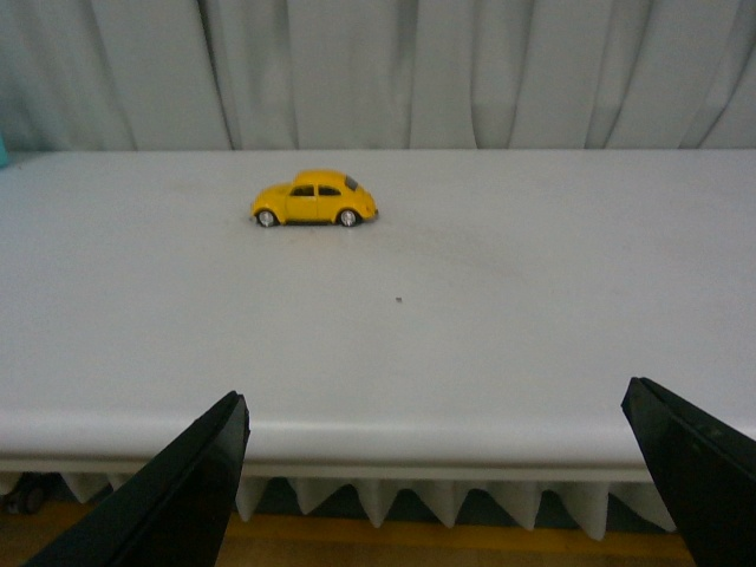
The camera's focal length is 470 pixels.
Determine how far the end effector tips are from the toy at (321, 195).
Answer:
39.7 cm
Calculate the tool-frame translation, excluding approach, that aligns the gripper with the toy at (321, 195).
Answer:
left by 6.6 cm, down by 8.6 cm
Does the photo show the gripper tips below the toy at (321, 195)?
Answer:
yes
